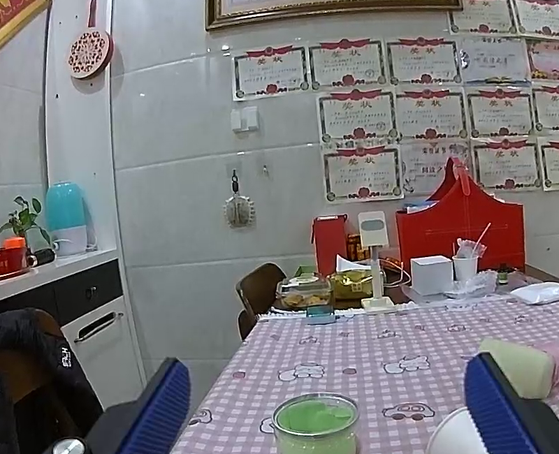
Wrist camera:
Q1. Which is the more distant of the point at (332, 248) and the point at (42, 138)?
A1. the point at (42, 138)

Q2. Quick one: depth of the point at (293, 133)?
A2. 1.53 meters

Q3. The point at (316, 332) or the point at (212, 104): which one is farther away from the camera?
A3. the point at (212, 104)

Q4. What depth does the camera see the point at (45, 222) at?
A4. 1.52 meters

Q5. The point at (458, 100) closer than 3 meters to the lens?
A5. yep

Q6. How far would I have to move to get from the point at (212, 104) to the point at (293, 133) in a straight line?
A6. 0.33 meters

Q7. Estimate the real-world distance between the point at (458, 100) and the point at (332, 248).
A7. 0.71 meters

